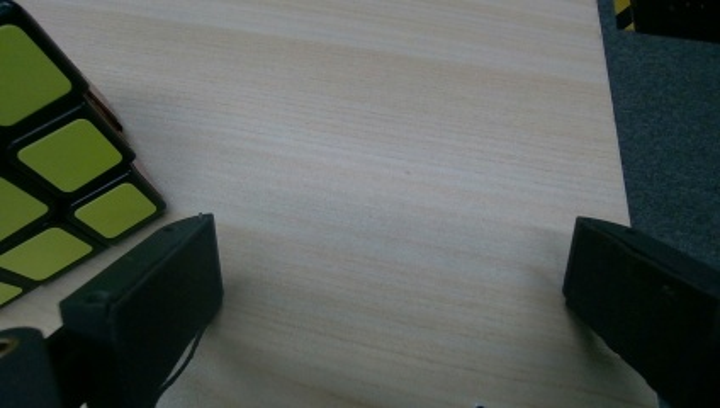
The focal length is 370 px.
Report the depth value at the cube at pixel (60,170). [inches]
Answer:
3.2 inches, roughly.
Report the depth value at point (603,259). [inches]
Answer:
2.9 inches, roughly.
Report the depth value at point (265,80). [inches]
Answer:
5.3 inches, roughly.
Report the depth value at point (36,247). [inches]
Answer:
3.5 inches, roughly.
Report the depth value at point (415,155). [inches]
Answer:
4.7 inches, roughly.
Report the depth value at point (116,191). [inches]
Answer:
3.6 inches, roughly.
